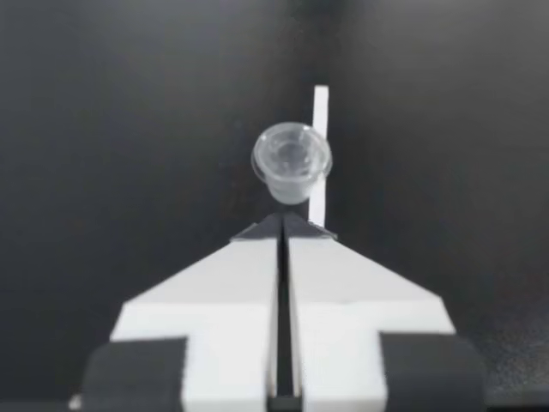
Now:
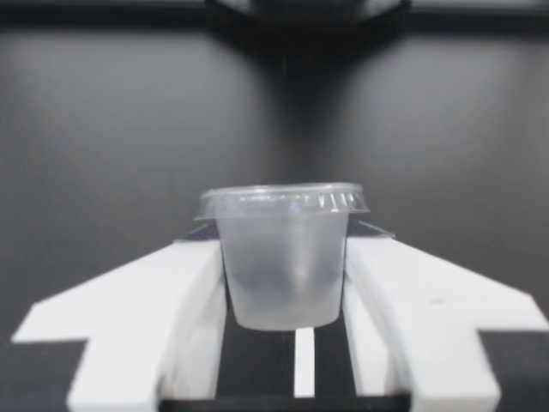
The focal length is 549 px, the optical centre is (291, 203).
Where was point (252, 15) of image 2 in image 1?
out of view
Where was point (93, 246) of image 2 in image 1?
[163, 41]
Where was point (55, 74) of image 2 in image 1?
out of view
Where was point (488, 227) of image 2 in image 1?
[468, 39]
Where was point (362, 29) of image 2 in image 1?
out of view
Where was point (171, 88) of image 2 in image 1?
out of view
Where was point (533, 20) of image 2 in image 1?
out of view
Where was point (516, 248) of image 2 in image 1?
[486, 55]
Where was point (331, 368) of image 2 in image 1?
[339, 126]
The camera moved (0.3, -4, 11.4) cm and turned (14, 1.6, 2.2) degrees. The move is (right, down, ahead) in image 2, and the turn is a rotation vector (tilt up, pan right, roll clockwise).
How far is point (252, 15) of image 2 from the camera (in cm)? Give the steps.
In image 1: out of view, so can't triangulate
Depth by eye: about 50.8 cm
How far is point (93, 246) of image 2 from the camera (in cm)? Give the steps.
In image 1: (163, 41)
Lens distortion: small
Without the rotation = (163, 41) rotated by (-14, -1.6, -2.2) degrees = (149, 184)
Disparity in y = 184 - 246 = -62 px
Pixels from centre = 184 - 203 = -19 px
Depth = (focal length * move down - pixels from centre * move ahead) / disparity = (549 * (-4) - (-19) * 11.4) / (-62) = (-2196 - (-216.6)) / (-62) = -1979.4 / (-62) = 31.9 cm
